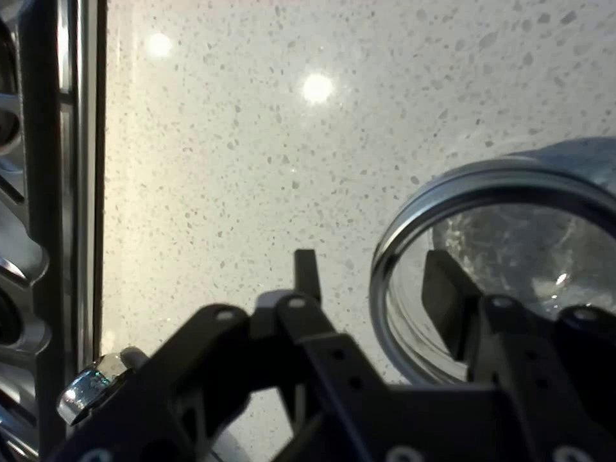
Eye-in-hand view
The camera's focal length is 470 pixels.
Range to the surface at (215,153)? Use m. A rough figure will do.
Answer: 0.26 m
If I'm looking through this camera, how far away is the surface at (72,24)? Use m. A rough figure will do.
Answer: 0.26 m
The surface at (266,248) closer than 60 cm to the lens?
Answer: Yes
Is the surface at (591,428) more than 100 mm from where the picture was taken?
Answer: No
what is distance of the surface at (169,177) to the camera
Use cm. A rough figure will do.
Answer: 28 cm
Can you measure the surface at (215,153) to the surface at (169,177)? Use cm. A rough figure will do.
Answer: 4 cm
